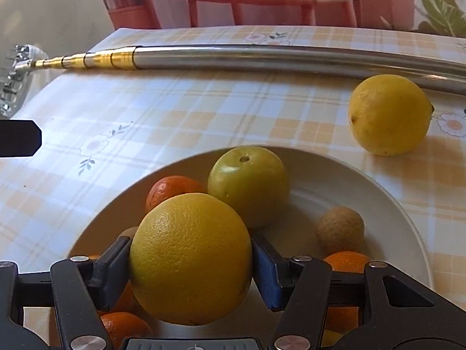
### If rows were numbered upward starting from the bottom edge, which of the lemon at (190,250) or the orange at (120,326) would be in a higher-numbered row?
the lemon

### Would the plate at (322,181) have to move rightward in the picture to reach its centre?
no

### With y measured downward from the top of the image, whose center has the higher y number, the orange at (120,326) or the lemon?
the orange

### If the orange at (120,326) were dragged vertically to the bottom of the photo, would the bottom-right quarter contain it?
no

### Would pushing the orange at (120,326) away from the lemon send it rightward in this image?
no

